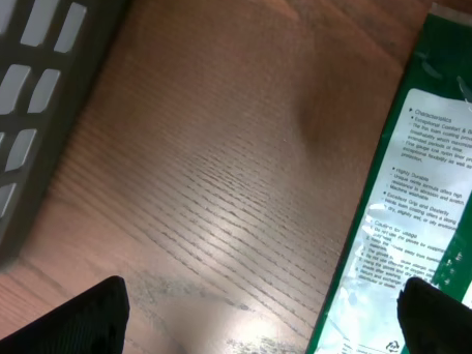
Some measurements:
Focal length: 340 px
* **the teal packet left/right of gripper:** Right.
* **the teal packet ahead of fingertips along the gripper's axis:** 8.7cm.
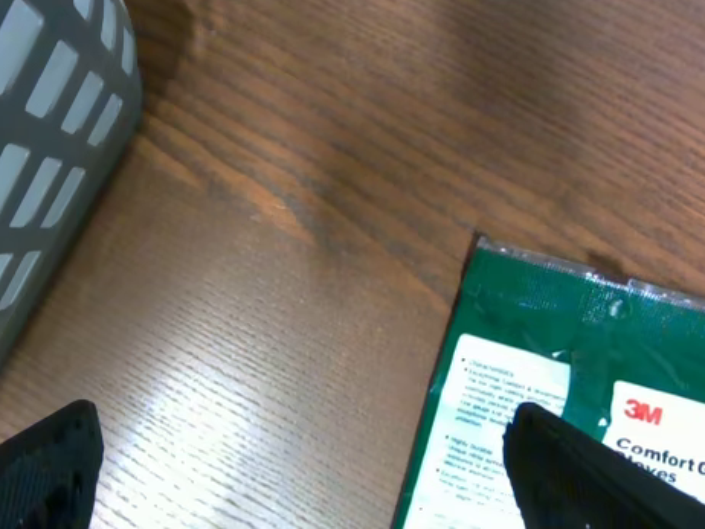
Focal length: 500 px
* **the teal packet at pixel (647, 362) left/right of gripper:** Right.
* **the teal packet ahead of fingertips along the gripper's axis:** 10.2cm.
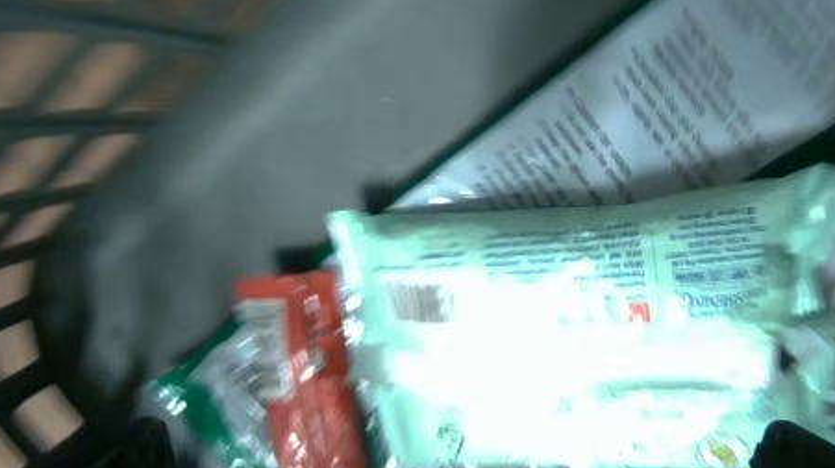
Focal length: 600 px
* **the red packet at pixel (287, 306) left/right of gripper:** Left.
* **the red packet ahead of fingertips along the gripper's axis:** 9.7cm.
